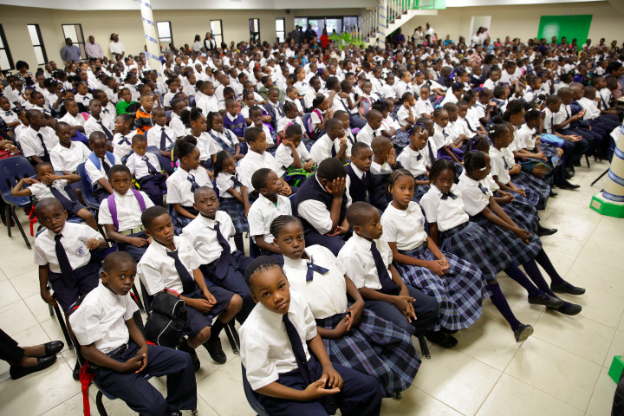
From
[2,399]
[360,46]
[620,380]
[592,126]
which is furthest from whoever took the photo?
[360,46]

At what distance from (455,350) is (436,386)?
345 mm

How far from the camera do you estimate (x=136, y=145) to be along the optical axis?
12.3 feet

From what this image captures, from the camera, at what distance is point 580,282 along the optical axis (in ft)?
10.2

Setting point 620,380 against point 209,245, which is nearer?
point 620,380

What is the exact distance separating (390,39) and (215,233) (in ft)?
50.2

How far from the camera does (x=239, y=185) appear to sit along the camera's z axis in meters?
3.37

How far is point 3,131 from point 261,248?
4.52 metres

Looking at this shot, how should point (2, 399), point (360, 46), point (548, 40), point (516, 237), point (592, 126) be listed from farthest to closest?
point (548, 40), point (360, 46), point (592, 126), point (516, 237), point (2, 399)

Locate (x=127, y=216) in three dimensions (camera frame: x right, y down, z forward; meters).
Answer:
(-1.40, 0.06, 2.92)

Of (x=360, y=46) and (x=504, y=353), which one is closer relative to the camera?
(x=504, y=353)

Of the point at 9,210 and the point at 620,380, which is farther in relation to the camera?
the point at 9,210

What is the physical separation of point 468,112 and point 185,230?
421 cm

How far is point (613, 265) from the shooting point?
3.31m

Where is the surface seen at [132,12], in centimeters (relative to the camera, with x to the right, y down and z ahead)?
(-626, -680, 1334)

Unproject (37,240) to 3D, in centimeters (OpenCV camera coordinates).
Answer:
(-170, 20, 237)

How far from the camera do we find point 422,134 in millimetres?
3465

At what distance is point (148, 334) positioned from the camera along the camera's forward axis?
6.88 ft

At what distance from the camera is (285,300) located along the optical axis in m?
1.59

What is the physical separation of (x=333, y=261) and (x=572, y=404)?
1526 mm

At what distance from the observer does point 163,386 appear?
2.35m

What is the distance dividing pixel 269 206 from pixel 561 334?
217 centimetres

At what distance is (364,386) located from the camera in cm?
171
